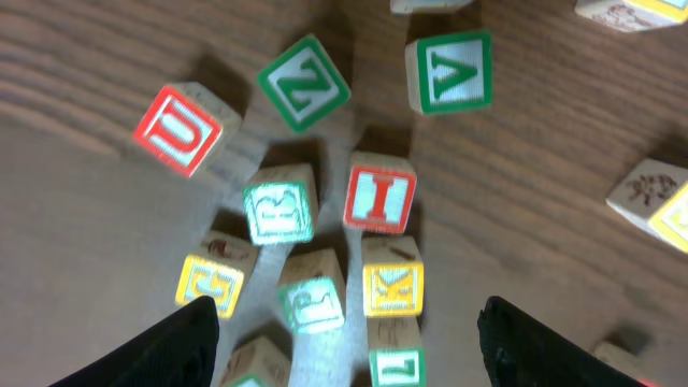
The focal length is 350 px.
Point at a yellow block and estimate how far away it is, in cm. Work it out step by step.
Pixel: (209, 278)
Endpoints: (180, 277), (237, 296)
Size in the image = √((237 - 180)² + (296 - 277)²) = 60 px
Physical size ≈ 3.0 cm
Distance = focal length · physical size / size in the image = 350 · 3.0 / 60 = 17.5 cm
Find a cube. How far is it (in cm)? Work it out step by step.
Pixel: (312, 291)
Endpoints: (303, 255), (322, 331)
Size in the image = √((322 - 303)² + (331 - 255)²) = 78 px
Physical size ≈ 4.1 cm
Distance = focal length · physical size / size in the image = 350 · 4.1 / 78 = 18.4 cm
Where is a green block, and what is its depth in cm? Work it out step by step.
Pixel: (398, 366)
Endpoints: (371, 367), (425, 367)
Size in the image = 425 - 371 = 54 px
Physical size ≈ 2.9 cm
Distance = focal length · physical size / size in the image = 350 · 2.9 / 54 = 18.8 cm
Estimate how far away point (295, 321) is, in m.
0.182
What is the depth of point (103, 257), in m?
0.204
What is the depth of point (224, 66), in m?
0.170
